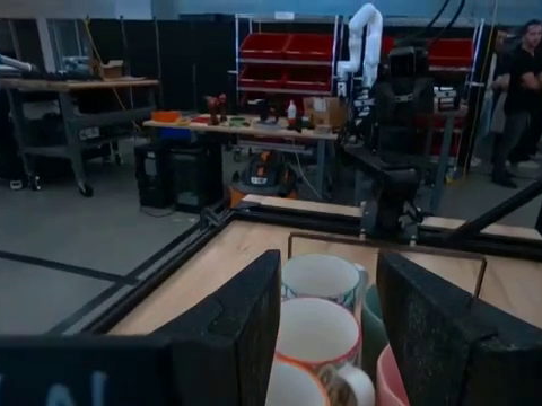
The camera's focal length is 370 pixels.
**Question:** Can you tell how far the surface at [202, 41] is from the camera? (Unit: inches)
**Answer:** Around 175.4 in

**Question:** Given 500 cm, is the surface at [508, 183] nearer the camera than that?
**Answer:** Yes

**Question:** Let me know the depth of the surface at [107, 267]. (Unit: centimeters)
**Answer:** Around 244.6 cm

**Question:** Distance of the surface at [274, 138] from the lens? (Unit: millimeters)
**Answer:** Around 3185 mm

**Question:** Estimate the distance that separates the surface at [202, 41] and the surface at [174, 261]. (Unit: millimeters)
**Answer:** Around 4339 mm

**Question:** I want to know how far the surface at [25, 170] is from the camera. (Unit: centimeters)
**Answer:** Around 376.6 cm

